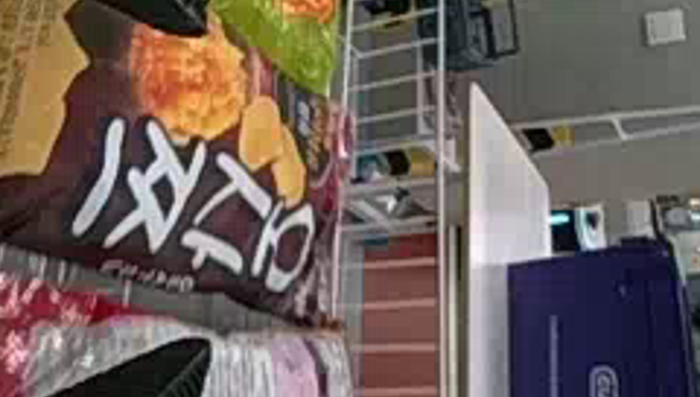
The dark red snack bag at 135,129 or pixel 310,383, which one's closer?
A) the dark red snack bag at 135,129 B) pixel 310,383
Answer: A)
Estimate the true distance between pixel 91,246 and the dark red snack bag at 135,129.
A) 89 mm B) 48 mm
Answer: B)
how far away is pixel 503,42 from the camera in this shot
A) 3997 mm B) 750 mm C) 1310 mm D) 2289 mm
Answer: D)
